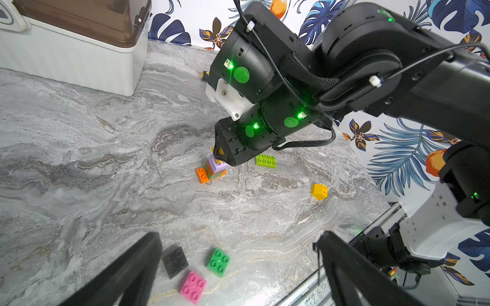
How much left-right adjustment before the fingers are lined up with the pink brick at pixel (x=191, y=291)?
left by 3.1 inches

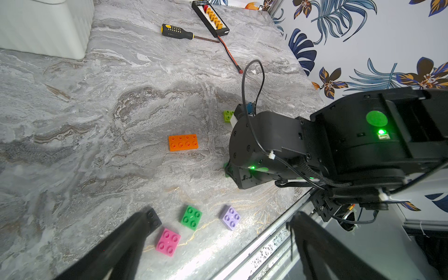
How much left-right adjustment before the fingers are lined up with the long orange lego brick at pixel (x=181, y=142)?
left by 3.5 inches

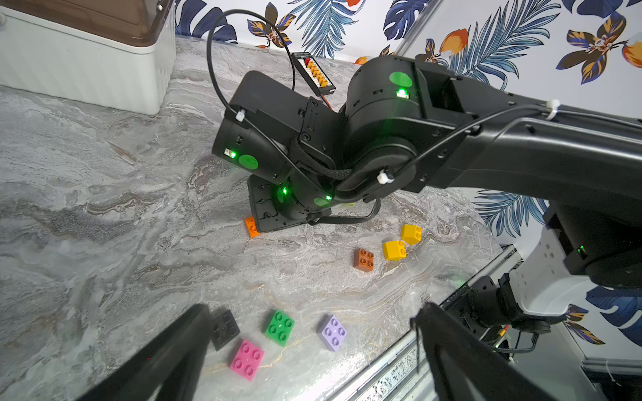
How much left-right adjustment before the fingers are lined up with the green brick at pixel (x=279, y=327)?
left by 2.0 inches

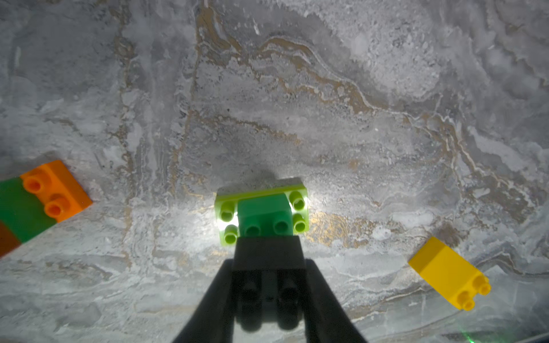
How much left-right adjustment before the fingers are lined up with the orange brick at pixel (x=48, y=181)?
left by 5.1 inches

